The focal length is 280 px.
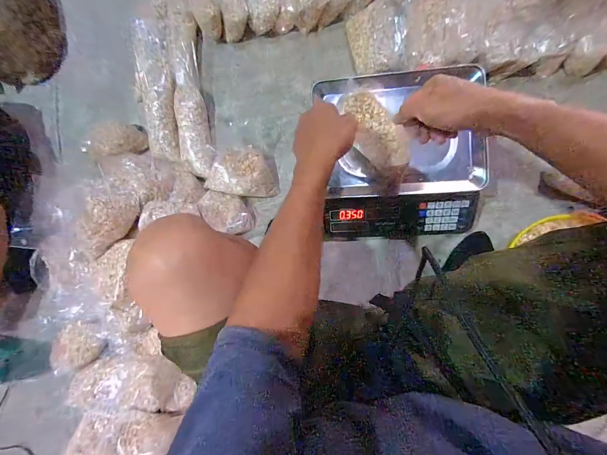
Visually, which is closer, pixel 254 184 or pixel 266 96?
pixel 254 184

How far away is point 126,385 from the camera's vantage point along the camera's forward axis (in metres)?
0.660

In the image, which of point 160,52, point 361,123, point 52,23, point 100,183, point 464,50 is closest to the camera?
point 361,123

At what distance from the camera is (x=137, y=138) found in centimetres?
75.4

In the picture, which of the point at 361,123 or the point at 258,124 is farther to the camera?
the point at 258,124

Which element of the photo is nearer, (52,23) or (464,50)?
(464,50)

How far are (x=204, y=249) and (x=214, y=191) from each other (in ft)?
1.401

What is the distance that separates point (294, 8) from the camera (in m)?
0.654

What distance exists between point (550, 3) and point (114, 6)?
1.095 meters

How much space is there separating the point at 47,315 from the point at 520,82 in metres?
1.299

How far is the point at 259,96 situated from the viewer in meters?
0.738

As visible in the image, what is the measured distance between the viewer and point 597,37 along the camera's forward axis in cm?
56.3

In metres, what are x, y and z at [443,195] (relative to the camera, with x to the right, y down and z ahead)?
(0.284, -0.065, 0.579)

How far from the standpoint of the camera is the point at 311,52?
72.4 cm

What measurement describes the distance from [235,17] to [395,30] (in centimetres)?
36.7

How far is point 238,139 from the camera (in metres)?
0.718

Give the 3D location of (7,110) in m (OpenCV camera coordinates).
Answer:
(-0.846, -0.336, 0.815)

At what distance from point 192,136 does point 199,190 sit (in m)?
0.137

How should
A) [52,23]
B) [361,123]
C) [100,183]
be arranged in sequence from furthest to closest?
[52,23]
[100,183]
[361,123]

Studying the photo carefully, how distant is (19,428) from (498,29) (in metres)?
1.604

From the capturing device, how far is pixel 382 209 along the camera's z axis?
2.031ft

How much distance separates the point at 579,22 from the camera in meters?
0.541

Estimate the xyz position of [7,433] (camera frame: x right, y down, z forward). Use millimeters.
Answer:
(-876, 608, 842)
